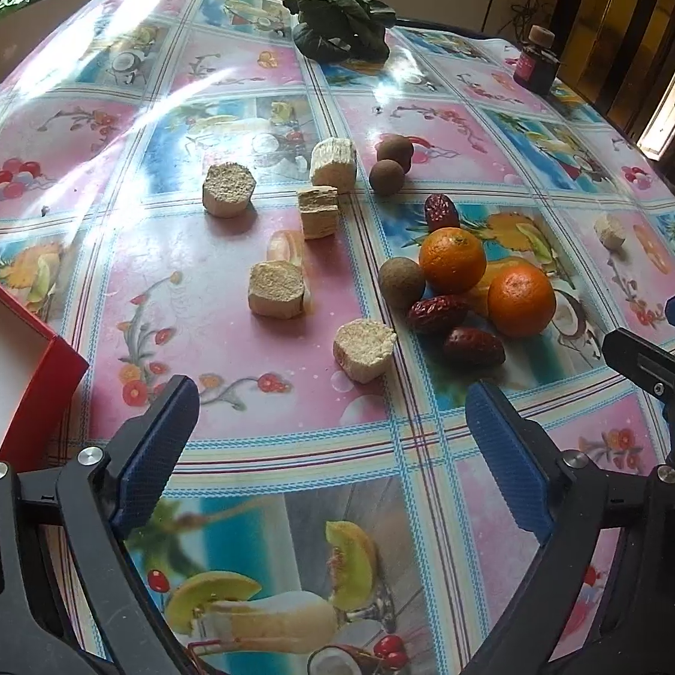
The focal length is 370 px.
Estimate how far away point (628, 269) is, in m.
0.212
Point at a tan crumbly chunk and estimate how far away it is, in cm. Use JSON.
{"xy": [364, 344], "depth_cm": 14.3}
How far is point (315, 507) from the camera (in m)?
0.118
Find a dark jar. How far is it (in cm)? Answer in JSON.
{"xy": [537, 65], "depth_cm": 36.5}
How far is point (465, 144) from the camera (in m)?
0.268
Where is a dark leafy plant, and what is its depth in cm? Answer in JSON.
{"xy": [344, 21], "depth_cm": 33.1}
